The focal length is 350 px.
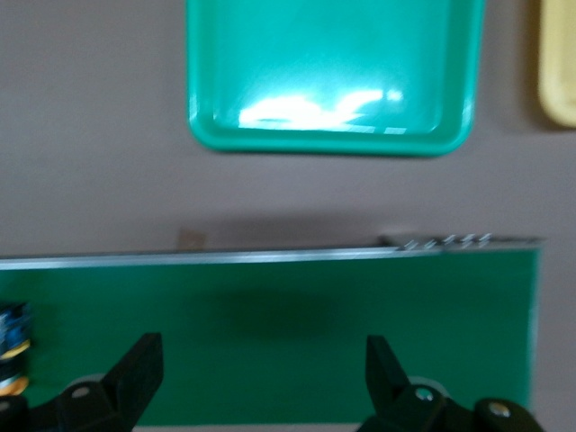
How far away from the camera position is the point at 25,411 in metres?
0.102

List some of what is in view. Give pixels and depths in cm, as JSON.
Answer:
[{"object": "dark-green conveyor belt", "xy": [269, 333], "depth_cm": 28.8}, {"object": "green tray", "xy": [328, 81], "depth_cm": 32.4}]

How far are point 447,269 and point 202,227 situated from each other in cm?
22.7

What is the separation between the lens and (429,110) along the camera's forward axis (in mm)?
324

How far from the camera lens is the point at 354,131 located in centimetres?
32.9

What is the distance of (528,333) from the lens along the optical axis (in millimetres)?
287

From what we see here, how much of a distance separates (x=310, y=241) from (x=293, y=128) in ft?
0.365

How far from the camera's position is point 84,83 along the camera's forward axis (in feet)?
1.088

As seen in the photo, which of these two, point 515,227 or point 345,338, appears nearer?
point 345,338

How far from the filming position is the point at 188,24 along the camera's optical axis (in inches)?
11.70

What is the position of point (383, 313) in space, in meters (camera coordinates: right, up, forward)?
(0.076, -0.078, 0.283)

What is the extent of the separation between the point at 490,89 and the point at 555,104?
53 mm

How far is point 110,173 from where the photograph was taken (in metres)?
0.344

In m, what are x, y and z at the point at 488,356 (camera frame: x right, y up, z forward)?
(0.166, -0.117, 0.289)

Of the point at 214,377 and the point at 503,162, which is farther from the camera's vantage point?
the point at 503,162

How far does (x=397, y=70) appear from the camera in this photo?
12.61 inches

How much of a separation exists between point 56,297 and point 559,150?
18.53 inches

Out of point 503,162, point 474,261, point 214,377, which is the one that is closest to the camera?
point 474,261
